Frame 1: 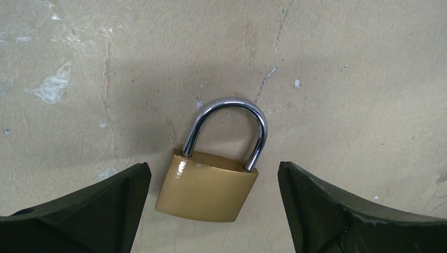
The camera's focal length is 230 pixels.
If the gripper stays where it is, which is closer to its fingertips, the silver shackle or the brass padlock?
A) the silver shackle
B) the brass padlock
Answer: B) the brass padlock
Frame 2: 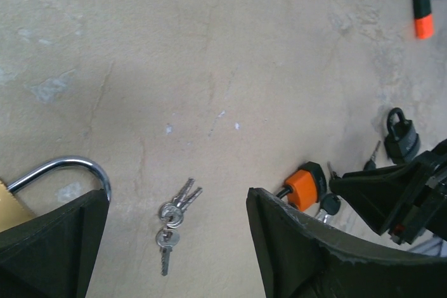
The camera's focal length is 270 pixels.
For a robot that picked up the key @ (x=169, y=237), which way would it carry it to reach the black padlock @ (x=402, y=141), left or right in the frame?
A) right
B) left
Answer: A) right
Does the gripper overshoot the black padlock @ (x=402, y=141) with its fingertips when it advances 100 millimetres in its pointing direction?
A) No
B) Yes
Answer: A) No
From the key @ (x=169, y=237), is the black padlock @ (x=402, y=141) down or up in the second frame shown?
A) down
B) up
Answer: B) up
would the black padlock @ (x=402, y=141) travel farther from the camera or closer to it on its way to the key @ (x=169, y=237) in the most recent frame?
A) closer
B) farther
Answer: A) closer
